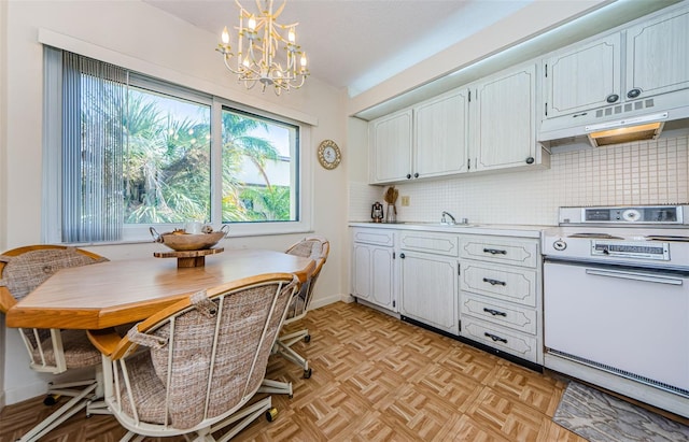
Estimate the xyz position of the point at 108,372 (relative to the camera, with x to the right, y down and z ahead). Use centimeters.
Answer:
(-82, 52, 86)

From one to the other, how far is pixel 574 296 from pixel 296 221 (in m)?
2.54

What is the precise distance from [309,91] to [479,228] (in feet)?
7.70

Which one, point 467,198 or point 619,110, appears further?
point 467,198

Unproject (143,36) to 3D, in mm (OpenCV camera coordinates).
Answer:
(-1522, -1403, 1895)

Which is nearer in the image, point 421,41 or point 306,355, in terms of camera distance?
point 306,355

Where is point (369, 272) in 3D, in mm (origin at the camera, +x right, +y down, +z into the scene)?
(296, 605, 2926)

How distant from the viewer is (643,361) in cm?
138

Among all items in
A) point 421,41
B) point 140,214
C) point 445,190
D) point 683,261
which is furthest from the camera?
point 445,190

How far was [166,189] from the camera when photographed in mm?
2096

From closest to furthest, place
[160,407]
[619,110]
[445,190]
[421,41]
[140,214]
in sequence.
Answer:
[160,407] < [619,110] < [140,214] < [421,41] < [445,190]

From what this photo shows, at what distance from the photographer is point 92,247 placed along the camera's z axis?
5.63 ft

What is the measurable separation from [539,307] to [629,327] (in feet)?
1.35

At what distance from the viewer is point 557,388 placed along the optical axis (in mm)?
1587

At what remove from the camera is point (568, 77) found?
1816mm

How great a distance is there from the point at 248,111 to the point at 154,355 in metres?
2.41

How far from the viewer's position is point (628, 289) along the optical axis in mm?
1434

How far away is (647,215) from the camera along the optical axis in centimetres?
171

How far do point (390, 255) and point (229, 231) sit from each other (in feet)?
5.39

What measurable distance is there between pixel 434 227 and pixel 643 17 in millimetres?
1843

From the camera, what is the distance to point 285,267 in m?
1.45

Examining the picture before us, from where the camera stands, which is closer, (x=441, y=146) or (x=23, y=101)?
(x=23, y=101)

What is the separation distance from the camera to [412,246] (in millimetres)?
2508
